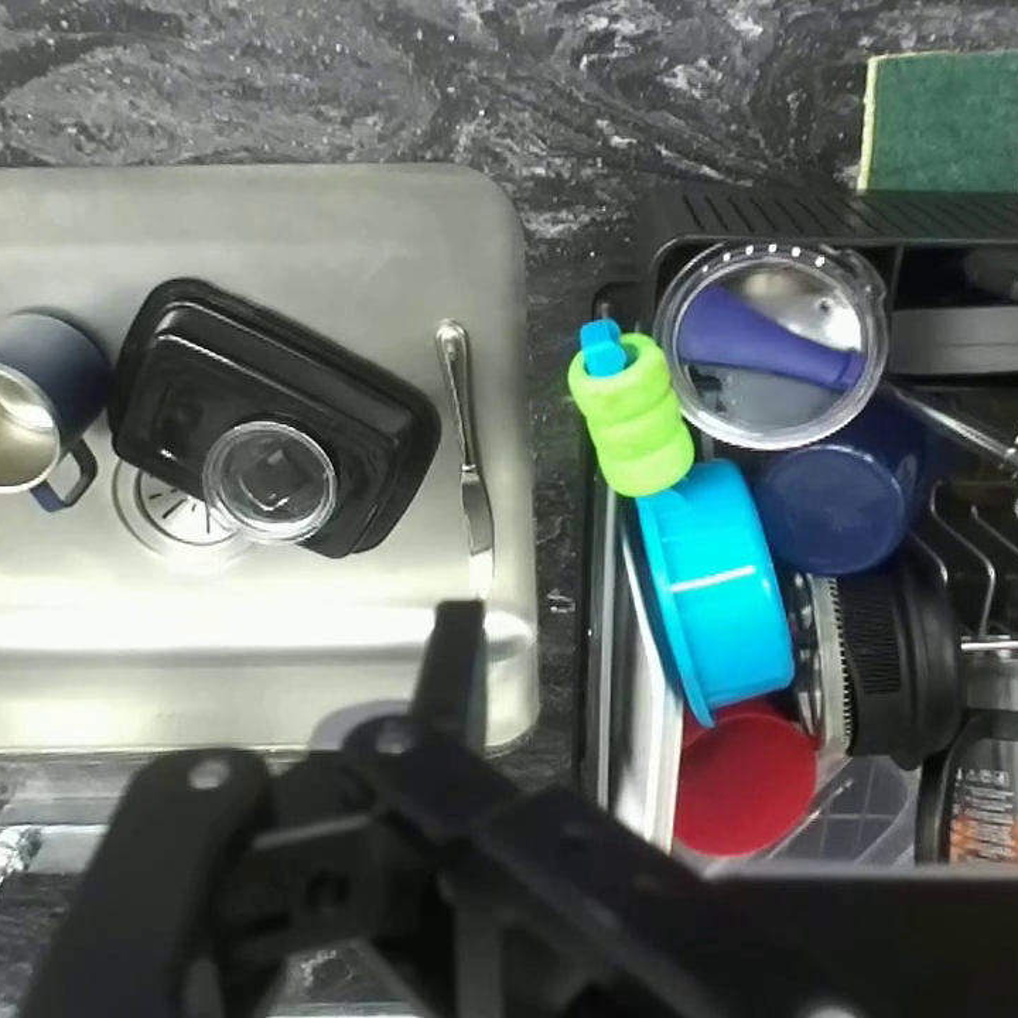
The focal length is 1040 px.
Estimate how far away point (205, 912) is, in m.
0.089
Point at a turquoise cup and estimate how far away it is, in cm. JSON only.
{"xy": [724, 594], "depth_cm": 40.0}
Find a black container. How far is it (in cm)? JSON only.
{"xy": [287, 412], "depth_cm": 68.6}
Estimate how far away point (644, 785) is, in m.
0.455
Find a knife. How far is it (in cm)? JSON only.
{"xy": [470, 453], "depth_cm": 75.7}
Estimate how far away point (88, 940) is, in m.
0.084
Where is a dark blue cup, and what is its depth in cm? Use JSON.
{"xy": [829, 501], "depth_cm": 41.5}
